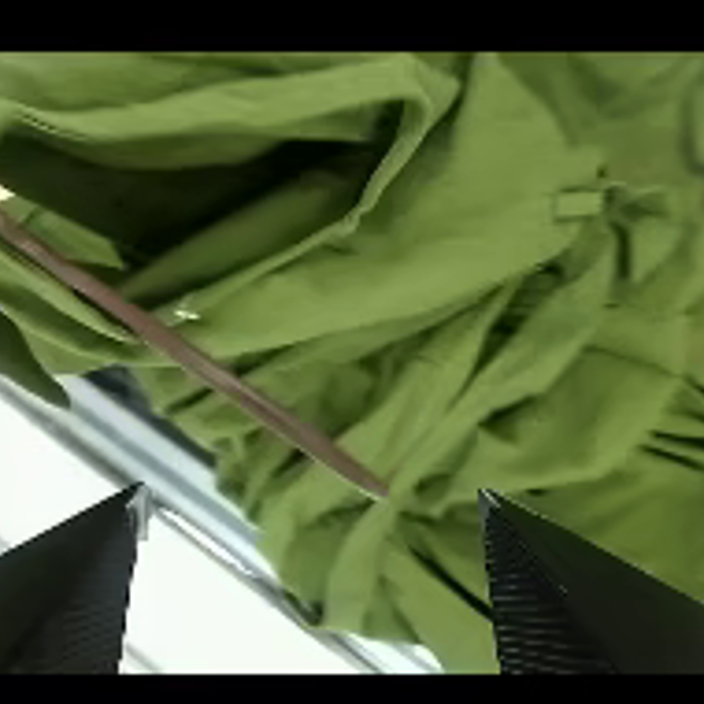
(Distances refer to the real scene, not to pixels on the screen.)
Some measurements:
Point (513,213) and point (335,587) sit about 217 mm from each other.
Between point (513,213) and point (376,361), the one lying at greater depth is point (376,361).
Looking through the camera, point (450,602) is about 434 mm away.
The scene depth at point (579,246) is 394 mm.
